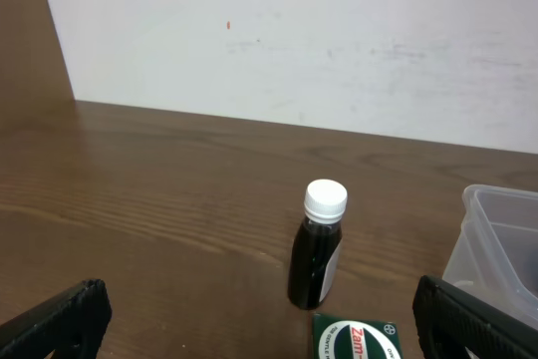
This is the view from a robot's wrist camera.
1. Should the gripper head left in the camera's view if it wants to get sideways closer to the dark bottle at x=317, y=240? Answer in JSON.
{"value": "no"}
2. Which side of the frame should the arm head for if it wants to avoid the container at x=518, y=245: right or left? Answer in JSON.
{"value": "left"}
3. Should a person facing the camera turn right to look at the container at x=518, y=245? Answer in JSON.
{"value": "no"}
